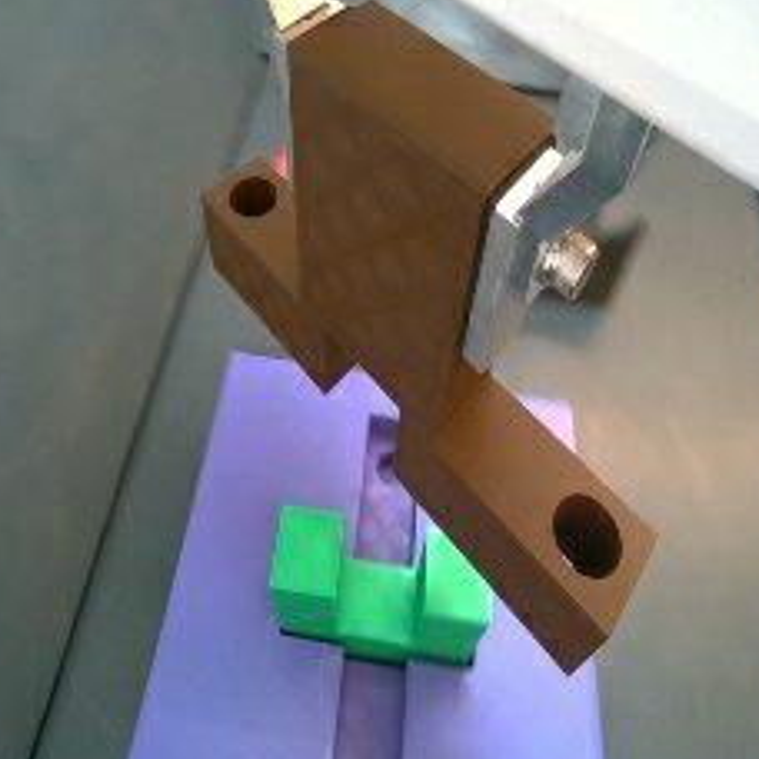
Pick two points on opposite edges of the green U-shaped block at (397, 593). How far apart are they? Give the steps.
Real size ≈ 9.8 cm
Endpoints: (274, 572), (490, 610)
Size in the image = √((490 - 274)² + (610 - 572)²) = 219 px
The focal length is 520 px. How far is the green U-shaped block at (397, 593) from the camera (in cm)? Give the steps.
Depth = focal length · real size / size in the image = 520 · 9.8 / 219 = 23.3 cm
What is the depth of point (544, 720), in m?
0.260
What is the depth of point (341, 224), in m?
0.153
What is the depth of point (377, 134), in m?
0.125
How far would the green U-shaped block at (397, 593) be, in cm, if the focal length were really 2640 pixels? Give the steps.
Depth = focal length · real size / size in the image = 2640 · 9.8 / 219 = 118.1 cm
